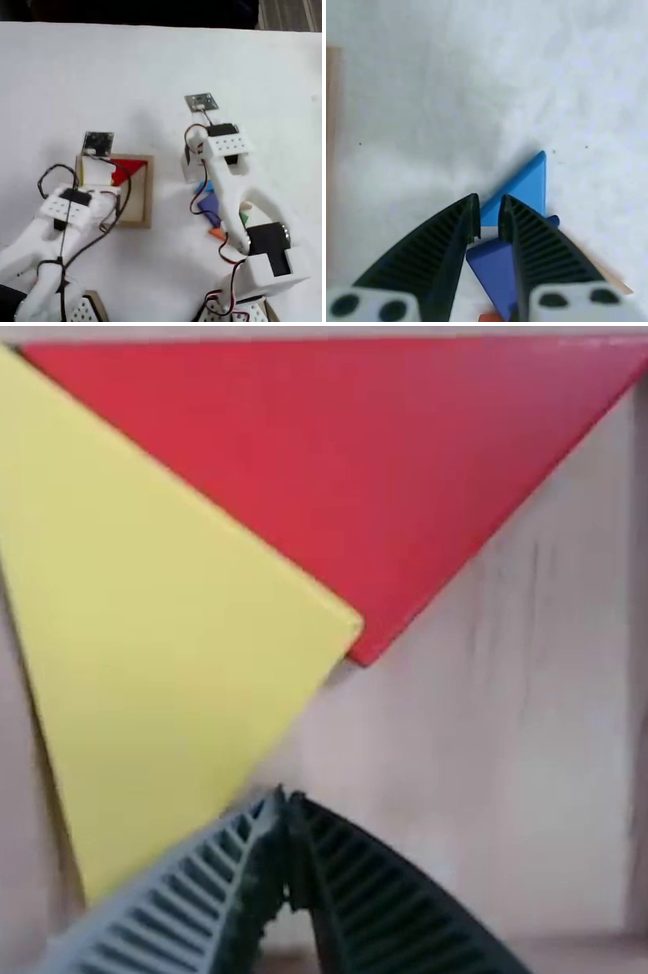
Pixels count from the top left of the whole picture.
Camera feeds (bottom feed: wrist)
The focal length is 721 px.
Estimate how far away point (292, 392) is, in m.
0.110
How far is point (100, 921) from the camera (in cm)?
9.4
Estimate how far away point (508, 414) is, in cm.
11.3
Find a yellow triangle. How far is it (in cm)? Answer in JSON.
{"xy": [154, 637], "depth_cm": 11.2}
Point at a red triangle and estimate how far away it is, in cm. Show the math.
Pixel: (360, 460)
Edges: (346, 339), (350, 659)
Span in the image = √((350 − 346)² + (659 − 339)²) = 320 px
Real span ≈ 4.9 cm
Depth = focal length × real span ÷ span in the image = 721 × 4.9 ÷ 320 = 11.0 cm
